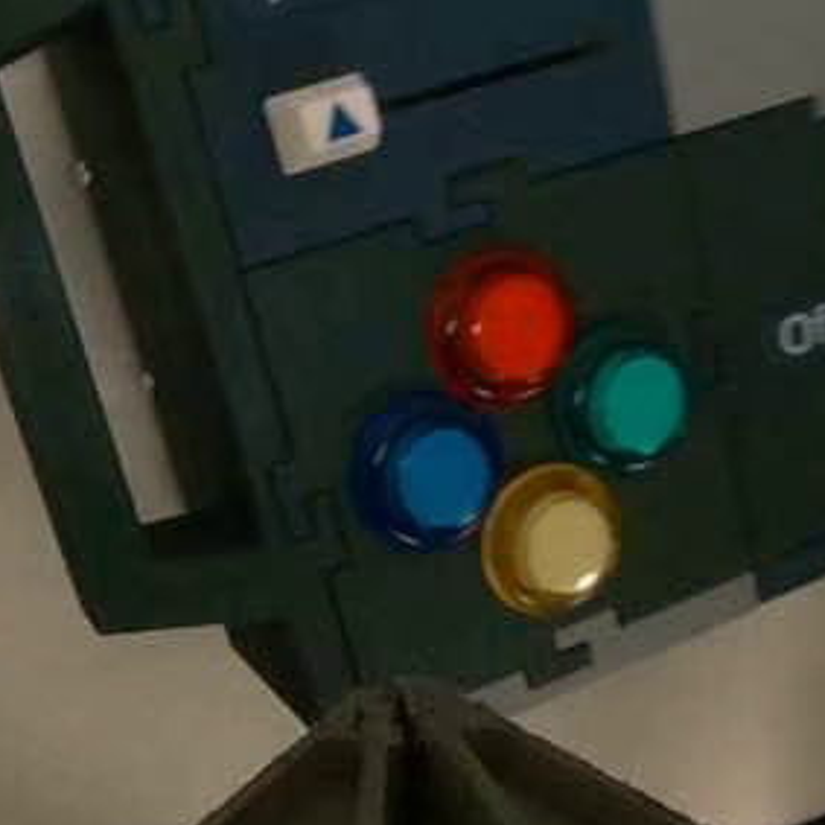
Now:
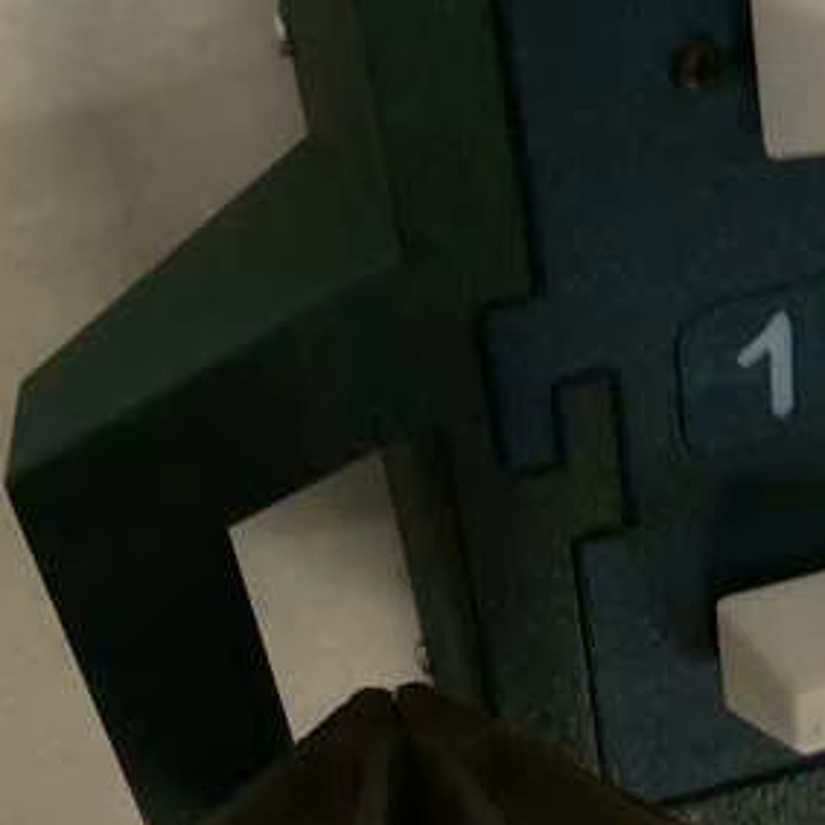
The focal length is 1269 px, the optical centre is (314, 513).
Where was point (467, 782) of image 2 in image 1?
on the gripper
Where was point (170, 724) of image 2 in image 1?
out of view
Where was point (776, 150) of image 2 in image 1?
out of view
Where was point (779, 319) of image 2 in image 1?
out of view
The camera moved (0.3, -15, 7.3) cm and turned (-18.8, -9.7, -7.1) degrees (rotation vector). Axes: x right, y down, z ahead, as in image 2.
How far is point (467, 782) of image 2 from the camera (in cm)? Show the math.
In image 1: it moves with the camera, so can't triangulate
Depth ≈ 10.8 cm
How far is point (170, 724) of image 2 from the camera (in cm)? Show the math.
In image 1: out of view, so can't triangulate
Depth ≈ 12.0 cm
